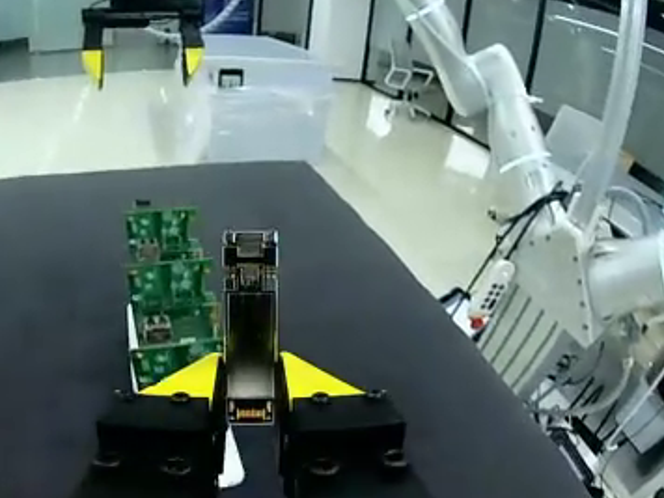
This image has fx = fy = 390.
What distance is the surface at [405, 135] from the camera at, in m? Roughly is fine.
Looks like 4.08 m.
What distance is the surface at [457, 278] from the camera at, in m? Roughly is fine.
Looks like 2.02 m.
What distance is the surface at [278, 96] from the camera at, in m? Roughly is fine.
Looks like 2.35 m.
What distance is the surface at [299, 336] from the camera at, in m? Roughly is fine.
Looks like 0.43 m.
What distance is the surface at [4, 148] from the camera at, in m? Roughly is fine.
Looks like 2.20 m.
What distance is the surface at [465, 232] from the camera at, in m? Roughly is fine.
Looks like 2.48 m.
